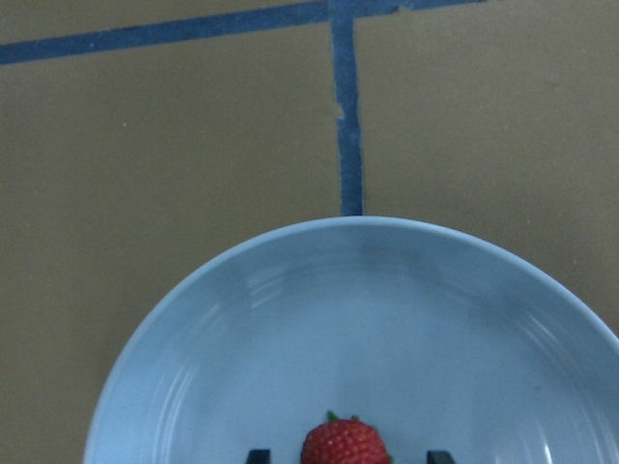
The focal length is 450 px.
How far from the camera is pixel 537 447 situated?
16.0 cm

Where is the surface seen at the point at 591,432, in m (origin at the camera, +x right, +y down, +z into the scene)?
(0.098, 0.070, 0.155)

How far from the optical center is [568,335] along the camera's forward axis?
0.489 feet

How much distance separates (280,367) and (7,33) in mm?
199

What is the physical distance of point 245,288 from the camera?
167 millimetres

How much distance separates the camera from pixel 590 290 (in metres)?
0.165

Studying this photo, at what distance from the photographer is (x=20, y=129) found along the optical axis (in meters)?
0.204

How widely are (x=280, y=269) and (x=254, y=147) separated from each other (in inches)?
2.19

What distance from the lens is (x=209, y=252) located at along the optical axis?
18.7cm

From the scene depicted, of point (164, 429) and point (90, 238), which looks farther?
point (90, 238)

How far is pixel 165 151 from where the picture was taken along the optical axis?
193mm

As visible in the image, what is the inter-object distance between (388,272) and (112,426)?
4.57 inches

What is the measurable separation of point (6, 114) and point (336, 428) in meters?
0.200

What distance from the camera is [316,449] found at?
159 mm

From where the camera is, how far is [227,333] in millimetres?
173

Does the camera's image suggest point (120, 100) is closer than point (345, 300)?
No

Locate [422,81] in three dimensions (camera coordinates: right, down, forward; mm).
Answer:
(45, -60, 180)

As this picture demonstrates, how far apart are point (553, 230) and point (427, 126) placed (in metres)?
0.062

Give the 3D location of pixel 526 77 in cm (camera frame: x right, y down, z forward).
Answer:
(8.4, -6.0, 17.4)

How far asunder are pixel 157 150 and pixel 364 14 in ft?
0.343

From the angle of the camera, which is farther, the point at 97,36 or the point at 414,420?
the point at 97,36
